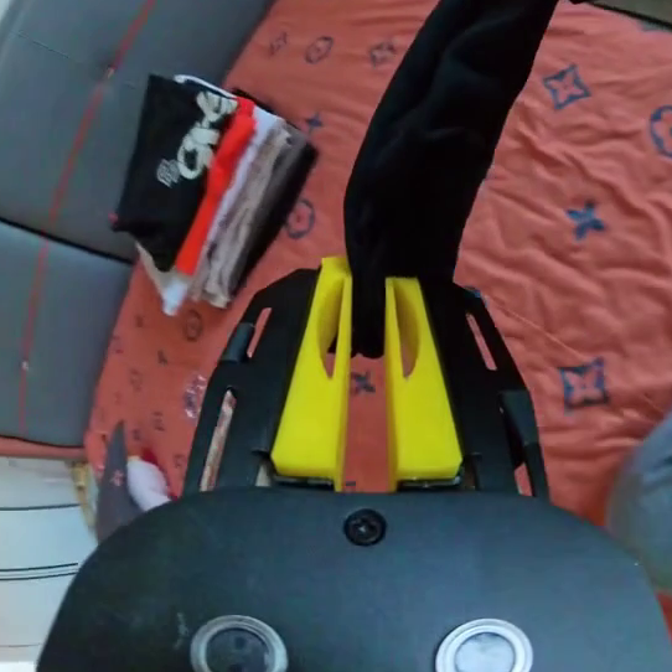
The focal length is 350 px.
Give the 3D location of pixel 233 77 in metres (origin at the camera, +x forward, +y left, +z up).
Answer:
(0.782, 0.305, 0.715)

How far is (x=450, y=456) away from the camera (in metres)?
0.068

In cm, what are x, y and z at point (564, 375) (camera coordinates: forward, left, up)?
(37.1, -27.3, -5.9)

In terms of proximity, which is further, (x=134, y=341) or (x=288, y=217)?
(x=134, y=341)

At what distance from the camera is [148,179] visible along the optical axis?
556 millimetres

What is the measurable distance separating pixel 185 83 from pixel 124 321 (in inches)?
35.49

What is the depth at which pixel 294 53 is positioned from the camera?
2.113 feet

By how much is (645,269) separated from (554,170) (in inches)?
6.76

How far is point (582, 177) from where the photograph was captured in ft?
1.115

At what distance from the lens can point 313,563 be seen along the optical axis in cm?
5.0

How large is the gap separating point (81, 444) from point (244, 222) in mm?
1561

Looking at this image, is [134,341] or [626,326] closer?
[626,326]

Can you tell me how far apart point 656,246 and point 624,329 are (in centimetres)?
10.7

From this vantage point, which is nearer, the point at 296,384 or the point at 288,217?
the point at 296,384

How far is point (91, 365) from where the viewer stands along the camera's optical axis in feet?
3.940

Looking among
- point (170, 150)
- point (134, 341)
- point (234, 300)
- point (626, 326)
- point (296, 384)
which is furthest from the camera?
point (134, 341)

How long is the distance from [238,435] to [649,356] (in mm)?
445

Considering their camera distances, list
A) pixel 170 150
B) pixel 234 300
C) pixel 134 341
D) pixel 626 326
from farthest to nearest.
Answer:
1. pixel 134 341
2. pixel 234 300
3. pixel 170 150
4. pixel 626 326

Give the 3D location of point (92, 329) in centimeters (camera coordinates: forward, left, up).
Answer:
(111.2, 89.0, -1.7)

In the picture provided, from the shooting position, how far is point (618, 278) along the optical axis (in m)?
0.326

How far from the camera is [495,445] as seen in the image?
2.72 inches

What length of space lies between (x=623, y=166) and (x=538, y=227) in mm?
140

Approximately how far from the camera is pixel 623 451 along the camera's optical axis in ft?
1.062
